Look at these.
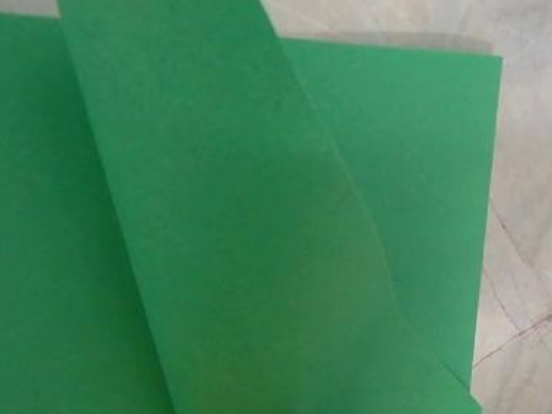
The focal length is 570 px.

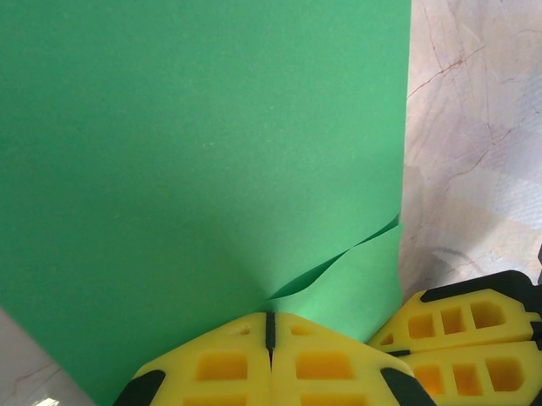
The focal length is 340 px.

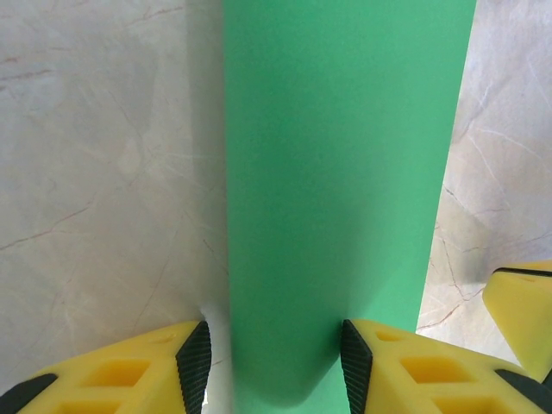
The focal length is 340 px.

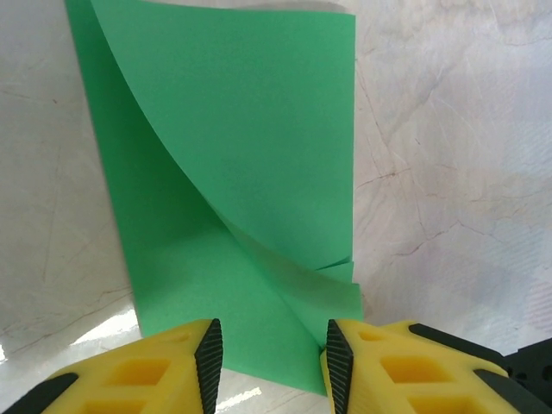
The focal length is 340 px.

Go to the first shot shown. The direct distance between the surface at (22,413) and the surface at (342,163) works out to 52 mm.
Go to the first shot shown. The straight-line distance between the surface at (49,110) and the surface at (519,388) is 104 mm.
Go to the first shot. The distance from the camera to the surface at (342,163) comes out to 82 mm.
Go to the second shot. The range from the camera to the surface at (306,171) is 82 mm.
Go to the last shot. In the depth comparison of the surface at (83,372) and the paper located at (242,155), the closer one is the surface at (83,372).
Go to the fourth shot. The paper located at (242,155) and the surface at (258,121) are 13 mm apart.
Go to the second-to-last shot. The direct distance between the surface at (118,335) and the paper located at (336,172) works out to 69 mm.
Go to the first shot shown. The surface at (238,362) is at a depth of 80 mm.
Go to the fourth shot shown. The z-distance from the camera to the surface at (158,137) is 96 mm.
